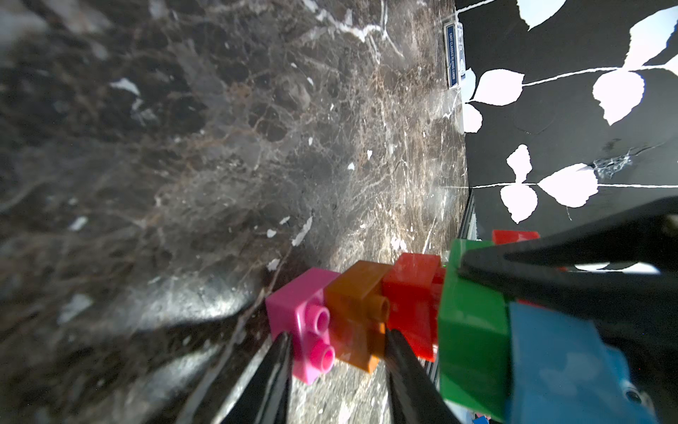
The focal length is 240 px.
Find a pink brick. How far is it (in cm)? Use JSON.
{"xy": [297, 311], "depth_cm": 9.1}
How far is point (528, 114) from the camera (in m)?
0.542
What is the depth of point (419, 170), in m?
0.275
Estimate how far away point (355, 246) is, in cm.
16.1
